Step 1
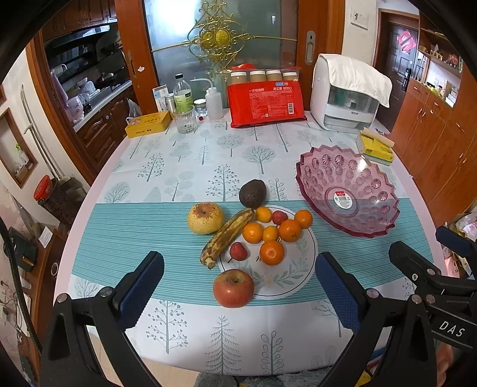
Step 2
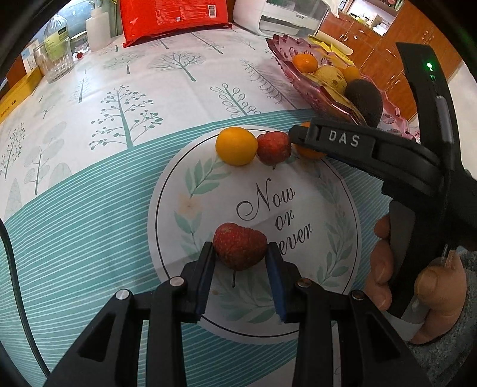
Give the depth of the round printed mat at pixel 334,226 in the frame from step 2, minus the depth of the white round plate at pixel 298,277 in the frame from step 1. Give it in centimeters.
-15.1 cm

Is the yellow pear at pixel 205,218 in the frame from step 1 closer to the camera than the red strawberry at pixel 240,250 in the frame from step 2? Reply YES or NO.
NO

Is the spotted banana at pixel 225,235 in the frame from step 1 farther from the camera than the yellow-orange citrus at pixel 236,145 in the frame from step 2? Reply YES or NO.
YES

